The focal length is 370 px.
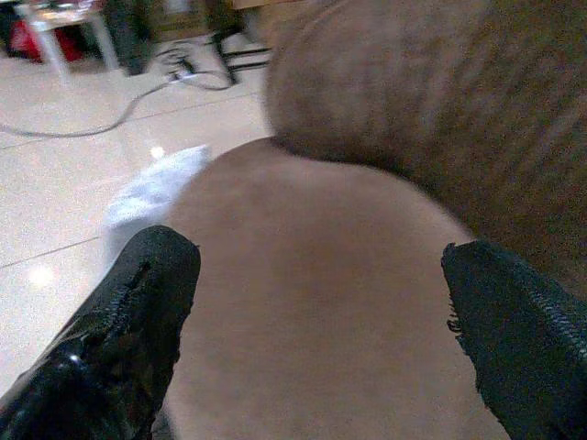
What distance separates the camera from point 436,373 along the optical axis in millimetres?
436

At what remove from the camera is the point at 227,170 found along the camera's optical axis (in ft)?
2.207

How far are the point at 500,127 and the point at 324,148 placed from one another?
0.292 m

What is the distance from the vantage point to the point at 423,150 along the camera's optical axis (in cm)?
64.8

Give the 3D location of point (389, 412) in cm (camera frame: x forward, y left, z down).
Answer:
(39.8, -10.1, 21.1)

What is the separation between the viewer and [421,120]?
62.6 cm

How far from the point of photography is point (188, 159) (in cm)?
75.0

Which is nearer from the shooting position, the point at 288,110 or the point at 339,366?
the point at 339,366

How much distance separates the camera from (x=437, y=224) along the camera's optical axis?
61.4 centimetres

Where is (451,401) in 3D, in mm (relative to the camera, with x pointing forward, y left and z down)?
(419, -177, 209)

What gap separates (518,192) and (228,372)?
45.6cm

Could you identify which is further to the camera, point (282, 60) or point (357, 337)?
point (282, 60)

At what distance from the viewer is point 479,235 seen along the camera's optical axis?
59.3 centimetres

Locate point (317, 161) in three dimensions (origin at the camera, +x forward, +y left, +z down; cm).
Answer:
(70.9, -4.4, -10.3)

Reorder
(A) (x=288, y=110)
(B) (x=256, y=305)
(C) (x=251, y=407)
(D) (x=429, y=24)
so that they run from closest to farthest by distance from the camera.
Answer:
(C) (x=251, y=407)
(B) (x=256, y=305)
(D) (x=429, y=24)
(A) (x=288, y=110)

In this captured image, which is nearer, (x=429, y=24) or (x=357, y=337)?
(x=357, y=337)

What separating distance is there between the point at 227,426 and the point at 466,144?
511 millimetres

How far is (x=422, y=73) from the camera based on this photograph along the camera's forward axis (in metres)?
0.596

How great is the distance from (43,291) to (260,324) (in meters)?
0.769

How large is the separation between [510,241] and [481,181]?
9.8cm

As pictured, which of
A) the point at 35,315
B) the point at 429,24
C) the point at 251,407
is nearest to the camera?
the point at 251,407

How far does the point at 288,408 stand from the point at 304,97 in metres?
0.481

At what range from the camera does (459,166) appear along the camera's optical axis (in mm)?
599
